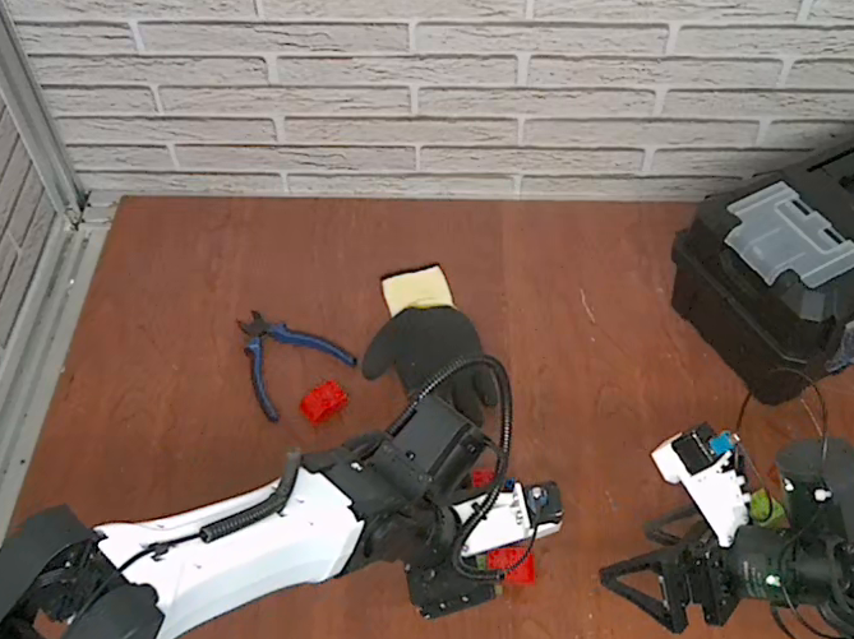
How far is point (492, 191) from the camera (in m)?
1.247
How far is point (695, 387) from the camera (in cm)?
105.6
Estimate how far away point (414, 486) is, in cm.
68.9
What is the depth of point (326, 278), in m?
1.150
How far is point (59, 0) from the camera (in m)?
1.046
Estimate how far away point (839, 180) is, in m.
1.017
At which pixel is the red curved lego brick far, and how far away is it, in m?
(327, 399), 1.018 m
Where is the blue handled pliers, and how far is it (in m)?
(258, 332), 1.075 m
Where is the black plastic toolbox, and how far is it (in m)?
(797, 271), 0.927 m
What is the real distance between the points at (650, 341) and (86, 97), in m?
0.754
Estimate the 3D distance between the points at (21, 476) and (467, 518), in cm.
52.8
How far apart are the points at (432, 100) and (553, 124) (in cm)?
15.8
